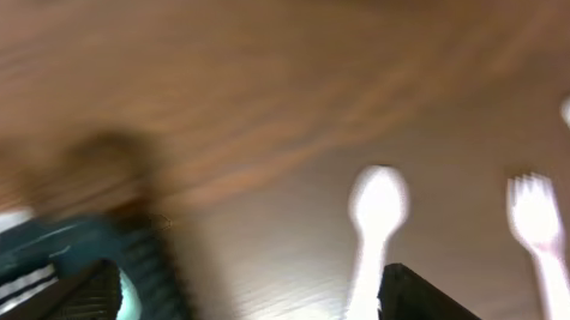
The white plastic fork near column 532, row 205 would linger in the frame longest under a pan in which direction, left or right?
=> right
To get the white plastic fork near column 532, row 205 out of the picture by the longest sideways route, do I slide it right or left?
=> left
